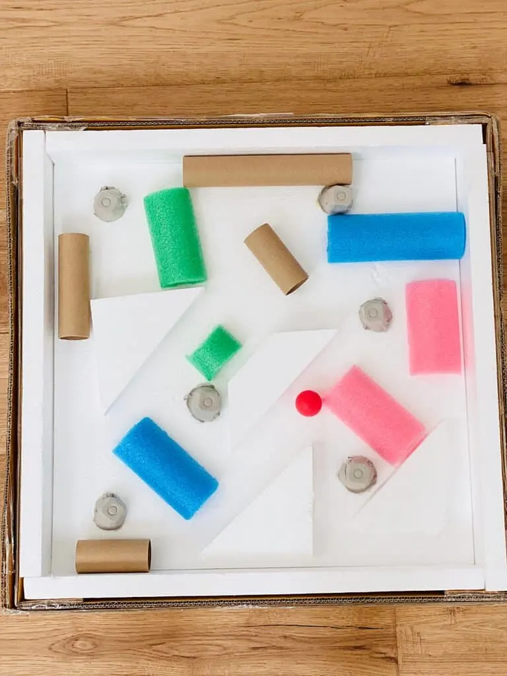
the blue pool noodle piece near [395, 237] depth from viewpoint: 140 centimeters
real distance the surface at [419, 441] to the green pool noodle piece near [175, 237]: 42 centimeters
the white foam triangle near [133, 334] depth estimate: 140 centimeters
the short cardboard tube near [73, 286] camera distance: 139 centimeters
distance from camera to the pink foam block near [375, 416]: 139 centimeters
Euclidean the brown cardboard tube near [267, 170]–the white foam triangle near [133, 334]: 28 centimeters
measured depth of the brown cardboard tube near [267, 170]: 141 centimeters
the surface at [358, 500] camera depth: 139 centimeters
